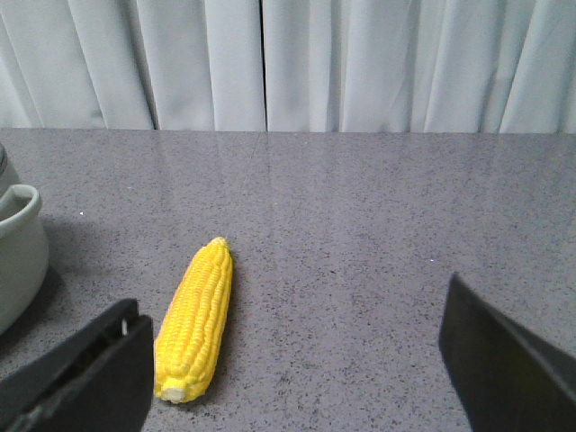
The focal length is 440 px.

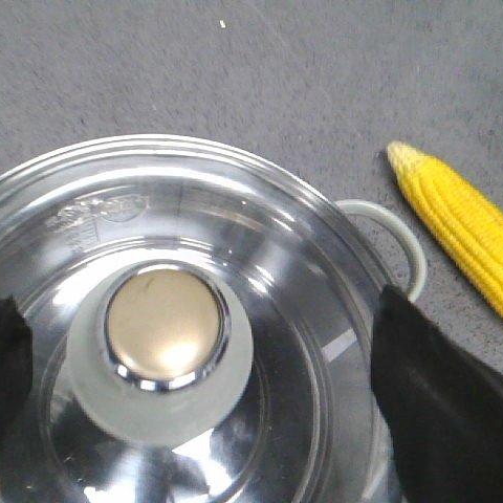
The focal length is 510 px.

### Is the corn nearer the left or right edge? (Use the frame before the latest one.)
left

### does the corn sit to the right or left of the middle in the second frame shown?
right

